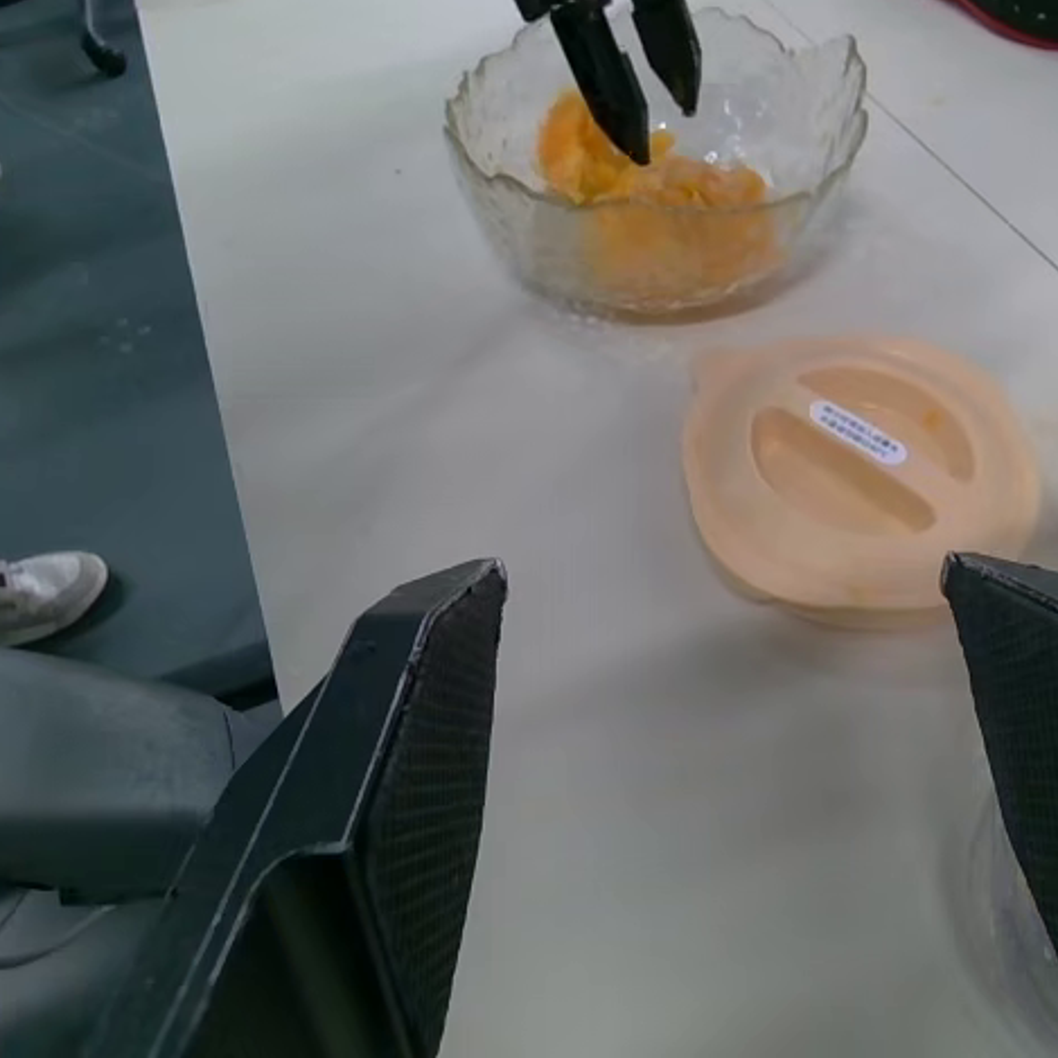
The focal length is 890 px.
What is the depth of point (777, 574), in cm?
28.7
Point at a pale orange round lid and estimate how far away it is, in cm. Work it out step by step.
Position in the image: (849, 461)
Edge pixels: (686, 482), (1038, 482)
Size in pixels = 1038 − 686 = 352 px
True size ≈ 12.3 cm
Distance from the camera = focal length × true size ÷ size in pixels = 890 × 12.3 ÷ 352 = 31.1 cm
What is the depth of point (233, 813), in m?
0.06
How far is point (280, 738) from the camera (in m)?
0.07
